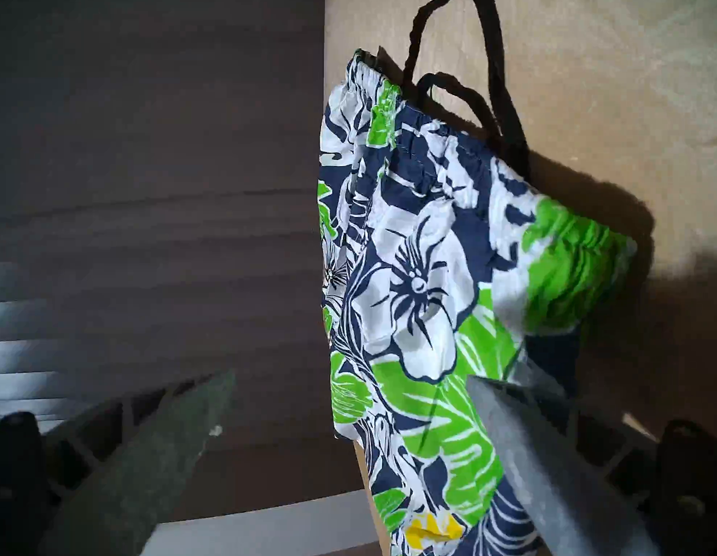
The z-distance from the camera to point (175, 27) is 77.1cm.
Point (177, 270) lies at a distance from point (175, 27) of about 77.6cm.
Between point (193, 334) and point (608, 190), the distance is 156.3cm.
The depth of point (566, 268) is 9.0cm.
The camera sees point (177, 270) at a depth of 122.4cm.
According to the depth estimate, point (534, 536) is 11.4cm from the camera.
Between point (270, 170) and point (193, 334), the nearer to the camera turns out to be point (270, 170).
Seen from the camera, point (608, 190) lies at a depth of 10.3cm.
